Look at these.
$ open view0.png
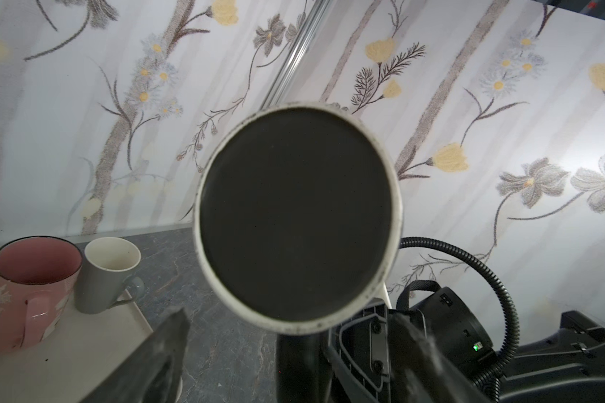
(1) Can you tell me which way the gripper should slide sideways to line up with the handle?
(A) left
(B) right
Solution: (A) left
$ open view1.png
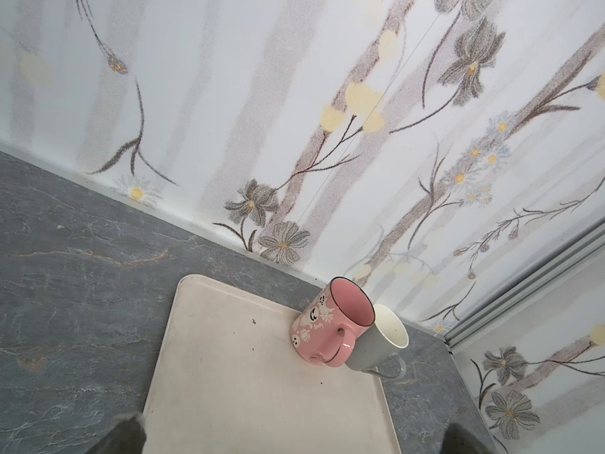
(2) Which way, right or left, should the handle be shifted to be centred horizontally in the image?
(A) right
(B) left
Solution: (B) left
